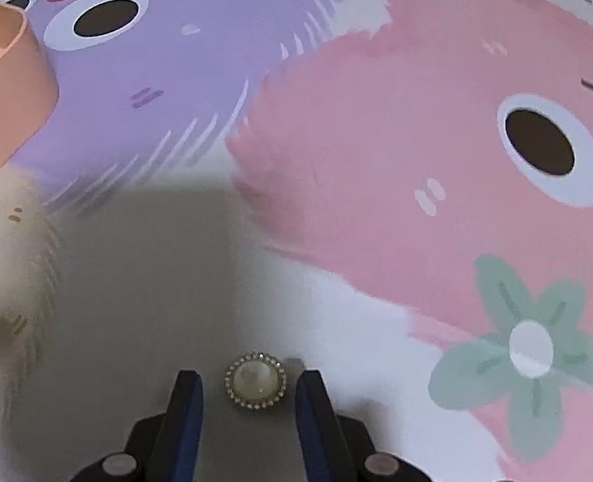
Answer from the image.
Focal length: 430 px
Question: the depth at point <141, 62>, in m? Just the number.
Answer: 0.191

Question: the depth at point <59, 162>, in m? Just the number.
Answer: 0.163

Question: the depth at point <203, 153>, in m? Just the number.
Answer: 0.166

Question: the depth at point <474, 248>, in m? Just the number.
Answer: 0.153

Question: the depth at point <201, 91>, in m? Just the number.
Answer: 0.182

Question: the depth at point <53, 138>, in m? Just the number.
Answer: 0.169

